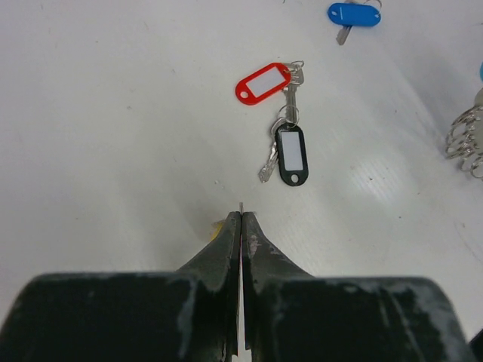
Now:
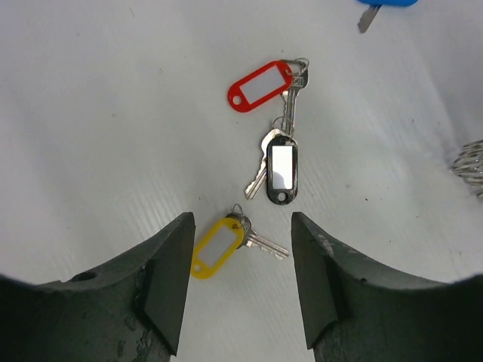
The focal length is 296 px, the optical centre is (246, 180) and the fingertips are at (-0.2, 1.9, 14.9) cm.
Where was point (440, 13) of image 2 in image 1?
[398, 31]
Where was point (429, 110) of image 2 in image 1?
[408, 102]
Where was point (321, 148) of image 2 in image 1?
[323, 135]
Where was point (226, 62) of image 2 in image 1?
[232, 65]
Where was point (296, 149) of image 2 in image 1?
[303, 135]
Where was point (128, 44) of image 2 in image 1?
[143, 50]
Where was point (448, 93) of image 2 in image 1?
[420, 89]
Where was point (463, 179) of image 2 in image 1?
[450, 158]
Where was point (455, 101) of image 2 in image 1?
[428, 96]
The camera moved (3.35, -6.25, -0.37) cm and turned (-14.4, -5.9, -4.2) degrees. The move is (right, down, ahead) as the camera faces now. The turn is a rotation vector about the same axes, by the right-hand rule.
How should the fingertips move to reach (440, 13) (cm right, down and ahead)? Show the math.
Match in image 1: (398, 31)
Lens distortion: small
Corrected for the turn = (398, 31) rotated by (14.4, 5.9, 4.2) degrees = (490, -78)
Disparity in y = -78 - 13 = -91 px
Pixels from centre = -78 - 180 = -258 px
Depth = (focal length × move down - pixels from centre × move ahead) / disparity = (296 × (-6.25) - (-258) × (-0.37)) / (-91) = (-1850 - 95.46) / (-91) = -1945.46 / (-91) = 21.4 cm
Right of the camera ≈ 14.3 cm
Down from the camera ≈ -12.3 cm
From the fingertips = (right, down, depth) - fingertips = (14.3, -12.3, 21.4) - (-0.2, 1.9, 14.9) = (14.5, -14.2, 6.5) cm
Is that point where the fingertips would close? no
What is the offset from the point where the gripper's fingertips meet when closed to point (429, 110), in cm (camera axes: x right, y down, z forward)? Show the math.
Match in image 1: (408, 102)
Lens distortion: small
Corrected for the turn = (408, 102) rotated by (14.4, 5.9, 4.2) degrees = (480, 22)
Disparity in y = 22 - 110 = -88 px
Pixels from centre = 22 - 180 = -158 px
Depth = (focal length × move down - pixels from centre × move ahead) / disparity = (296 × (-6.25) - (-158) × (-0.37)) / (-88) = (-1850 - 58.46) / (-88) = -1908.46 / (-88) = 21.7 cm
Right of the camera ≈ 13.7 cm
Down from the camera ≈ -5.2 cm
From the fingertips = (right, down, depth) - fingertips = (13.7, -5.2, 21.7) - (-0.2, 1.9, 14.9) = (13.9, -7.1, 6.8) cm
Is that point where the fingertips would close? no
